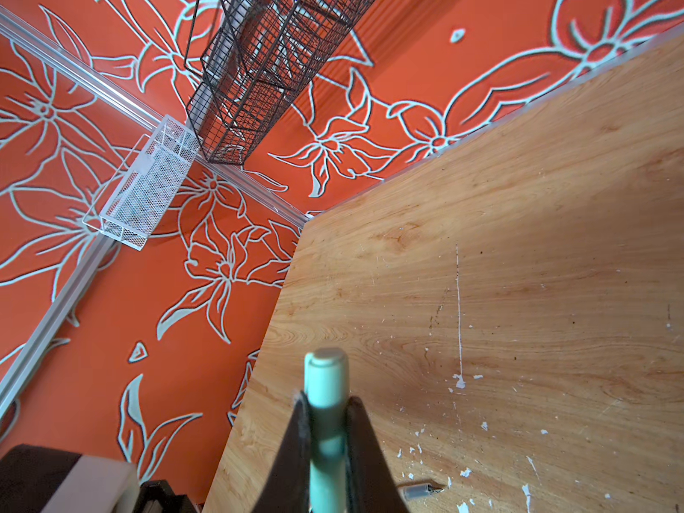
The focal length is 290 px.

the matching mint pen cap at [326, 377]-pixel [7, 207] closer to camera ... matching mint pen cap at [326, 377]
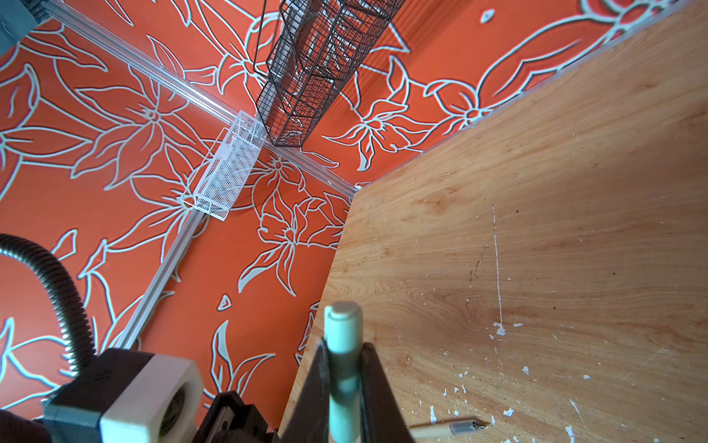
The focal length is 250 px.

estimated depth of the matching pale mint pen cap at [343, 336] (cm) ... 8.7
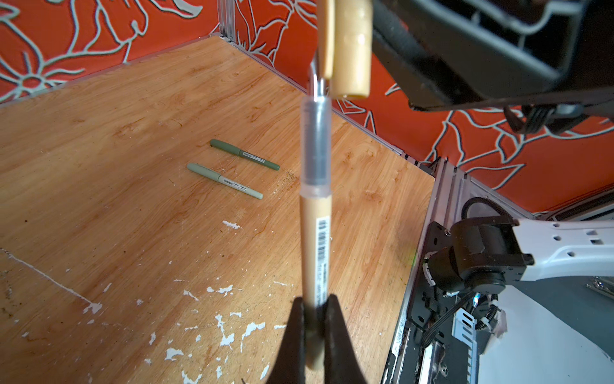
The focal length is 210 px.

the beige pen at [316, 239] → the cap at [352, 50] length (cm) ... 5.7
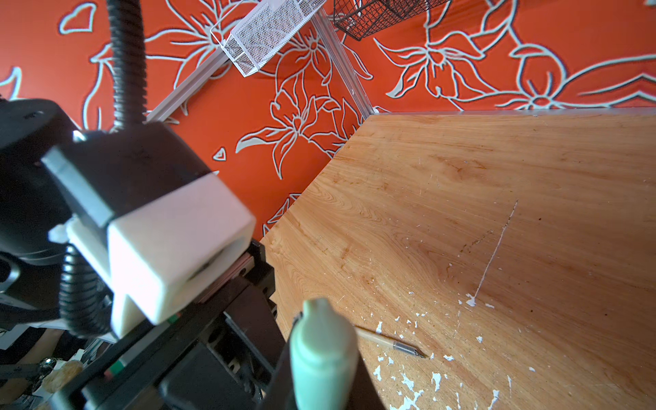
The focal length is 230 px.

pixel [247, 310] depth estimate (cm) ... 12.0
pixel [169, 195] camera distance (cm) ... 6.4
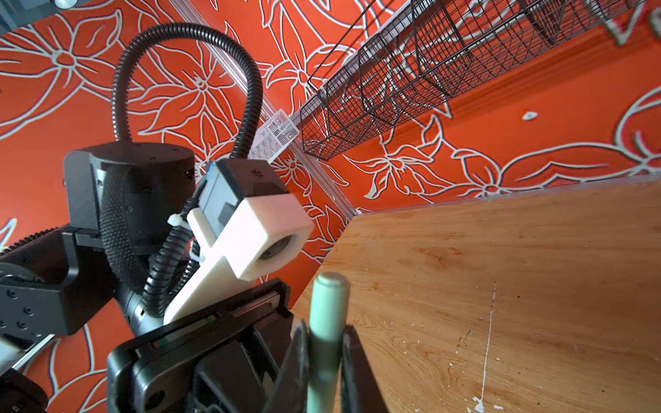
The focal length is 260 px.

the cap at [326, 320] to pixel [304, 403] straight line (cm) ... 2.1
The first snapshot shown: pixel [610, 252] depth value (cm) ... 27.6
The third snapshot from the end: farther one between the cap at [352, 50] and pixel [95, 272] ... pixel [95, 272]
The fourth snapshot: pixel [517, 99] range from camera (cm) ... 48.1
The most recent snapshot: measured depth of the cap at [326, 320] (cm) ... 8.4
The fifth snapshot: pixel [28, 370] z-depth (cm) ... 52.8
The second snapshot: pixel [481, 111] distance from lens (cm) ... 51.6
